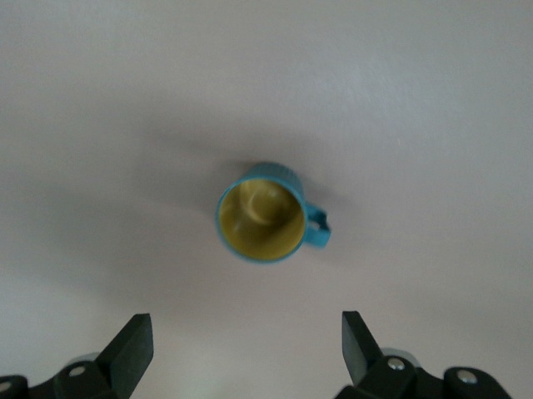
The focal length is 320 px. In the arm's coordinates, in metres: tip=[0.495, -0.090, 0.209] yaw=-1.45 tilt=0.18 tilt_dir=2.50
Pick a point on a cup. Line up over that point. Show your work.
Cup: pixel (262, 222)
Where the gripper would land: (279, 210)
Error right in the image ≈ -0.018 m
Error up in the image ≈ -0.013 m
Image right, in the arm's axes = (cos(yaw), sin(yaw)) = (cos(-1.45), sin(-1.45)) = (0.121, -0.993)
Image up, in the arm's axes = (-sin(yaw), cos(yaw)) = (0.993, 0.121)
Move = error right × image right + error up × image up = -0.018 × (0.121, -0.993) + (-0.013) × (0.993, 0.121) = (-0.015, 0.016) m
Goal = tip + move = (0.495, -0.090) + (-0.015, 0.016) = (0.480, -0.074) m
Length of the move = √((-0.015)² + 0.016²) = 0.022 m
Lined up before the move (within 0.02 m)? 0.022 ≥ 0.02, so no
